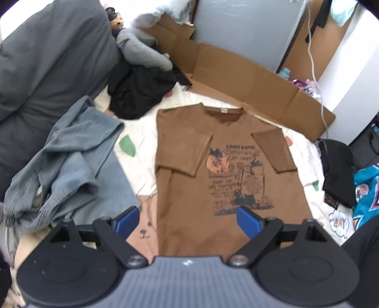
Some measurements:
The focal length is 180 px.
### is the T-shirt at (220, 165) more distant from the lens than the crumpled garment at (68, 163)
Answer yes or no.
yes

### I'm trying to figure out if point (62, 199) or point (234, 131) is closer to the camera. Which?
point (62, 199)

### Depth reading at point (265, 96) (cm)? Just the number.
71.2

